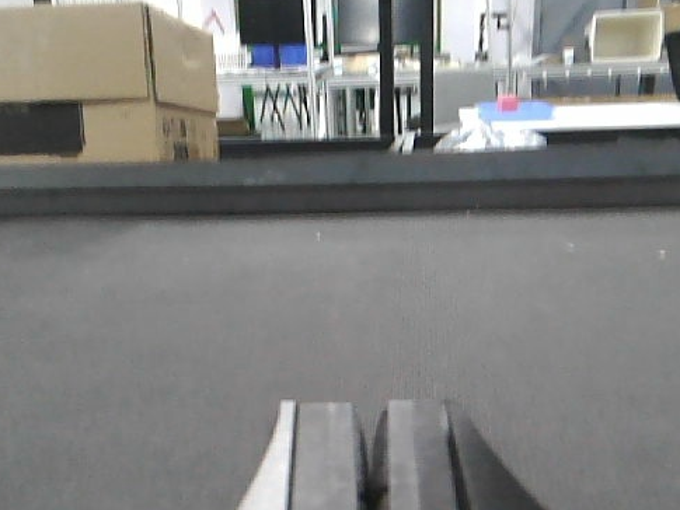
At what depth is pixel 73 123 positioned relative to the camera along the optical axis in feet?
3.30

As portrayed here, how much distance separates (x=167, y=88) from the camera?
1.02 meters

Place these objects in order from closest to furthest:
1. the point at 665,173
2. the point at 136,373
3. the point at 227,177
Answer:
the point at 136,373, the point at 665,173, the point at 227,177

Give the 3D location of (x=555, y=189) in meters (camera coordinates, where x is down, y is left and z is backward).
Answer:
(-0.086, -0.286, -0.911)

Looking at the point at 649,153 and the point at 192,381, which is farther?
the point at 649,153

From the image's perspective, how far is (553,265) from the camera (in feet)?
2.31

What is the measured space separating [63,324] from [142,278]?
0.12 m

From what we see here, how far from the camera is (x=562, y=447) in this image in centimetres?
40.5

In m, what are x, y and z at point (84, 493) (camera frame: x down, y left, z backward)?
(0.132, 0.140, -0.389)

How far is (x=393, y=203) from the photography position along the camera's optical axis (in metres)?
0.95

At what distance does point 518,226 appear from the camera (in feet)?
2.78

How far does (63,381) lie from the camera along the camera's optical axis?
529 millimetres

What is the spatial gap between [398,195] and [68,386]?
0.54 meters

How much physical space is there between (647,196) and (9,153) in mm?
890

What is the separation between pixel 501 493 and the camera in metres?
0.09

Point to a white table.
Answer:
[649,114]

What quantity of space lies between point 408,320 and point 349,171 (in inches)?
15.24

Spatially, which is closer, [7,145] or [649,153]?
[649,153]
